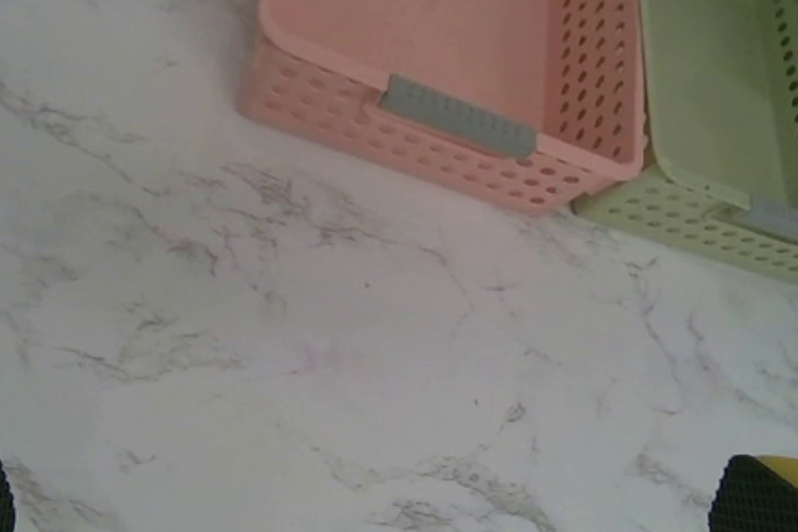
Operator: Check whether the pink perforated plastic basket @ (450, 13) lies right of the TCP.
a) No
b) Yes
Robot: b
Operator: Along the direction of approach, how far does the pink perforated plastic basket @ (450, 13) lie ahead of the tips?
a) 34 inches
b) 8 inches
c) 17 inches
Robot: c
